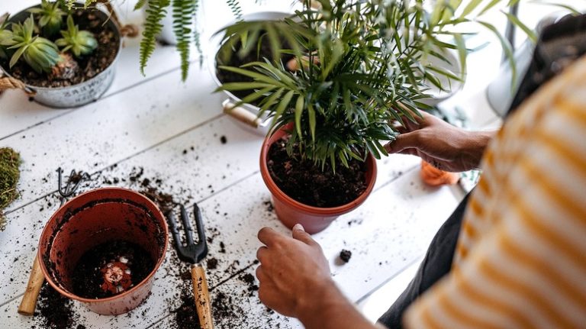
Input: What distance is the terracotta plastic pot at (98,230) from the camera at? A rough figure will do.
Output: about 991 millimeters
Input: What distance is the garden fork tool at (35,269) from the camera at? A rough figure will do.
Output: about 964 millimeters
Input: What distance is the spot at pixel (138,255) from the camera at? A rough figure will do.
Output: about 1008 millimeters
